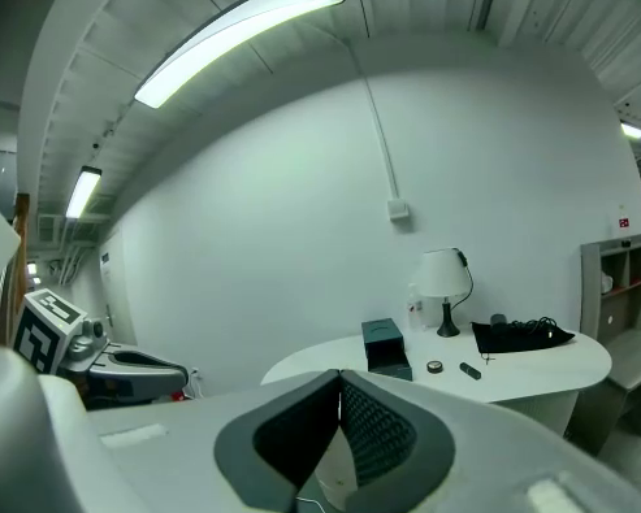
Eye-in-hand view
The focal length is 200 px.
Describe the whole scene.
A wide-angle view from a gripper shows a room with a plain white wall and bright ceiling lights. A white table with rounded ends holds a lamp, a dark box, a black cloth and a few small items. Shelving stands on the right, and a device with a black-and-white marker cube is on the left.

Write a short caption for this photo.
Robot gripper facing a white table

How far off is the box at (384, 347) from whoever took this picture?
26.0 inches

Given pixel (468, 220) and pixel (208, 303), return the one closer to the camera.
pixel (468, 220)

Taking depth into account, what's the distance between the box at (384, 347) and pixel (276, 137)?
50.2 inches

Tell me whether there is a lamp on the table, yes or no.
Yes, a lamp with a white shade and a dark base stands on the table.

